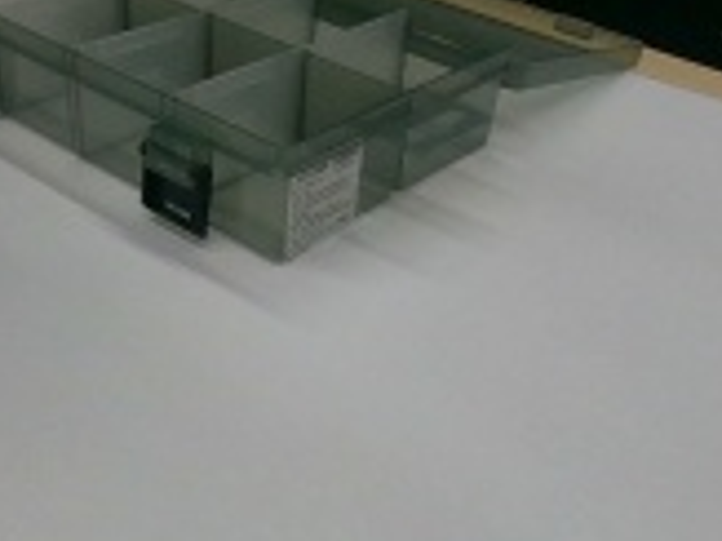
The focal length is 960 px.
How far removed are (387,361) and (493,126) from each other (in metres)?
0.163

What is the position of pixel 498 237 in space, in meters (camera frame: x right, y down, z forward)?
(0.046, -0.011, 0.327)

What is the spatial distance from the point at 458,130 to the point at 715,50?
5.462 ft

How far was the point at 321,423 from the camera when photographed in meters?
0.244

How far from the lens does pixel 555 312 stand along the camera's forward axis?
29.4 cm

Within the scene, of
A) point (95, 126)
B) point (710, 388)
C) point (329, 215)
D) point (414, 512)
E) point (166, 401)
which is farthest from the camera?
point (95, 126)

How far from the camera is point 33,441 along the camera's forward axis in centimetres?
22.9

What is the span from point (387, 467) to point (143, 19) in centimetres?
23.3

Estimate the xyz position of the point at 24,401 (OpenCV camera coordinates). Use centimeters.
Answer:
(-8.5, 3.3, 24.1)

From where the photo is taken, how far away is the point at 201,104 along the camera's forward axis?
313 millimetres

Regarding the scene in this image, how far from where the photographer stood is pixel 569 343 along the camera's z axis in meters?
0.282

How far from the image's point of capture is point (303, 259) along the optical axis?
0.306 m

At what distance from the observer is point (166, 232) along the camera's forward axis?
31.1 centimetres

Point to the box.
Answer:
(197, 59)

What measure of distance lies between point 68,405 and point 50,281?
0.179 ft

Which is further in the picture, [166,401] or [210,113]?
[210,113]

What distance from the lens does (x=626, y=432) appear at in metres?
0.252

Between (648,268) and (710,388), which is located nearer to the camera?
(710,388)
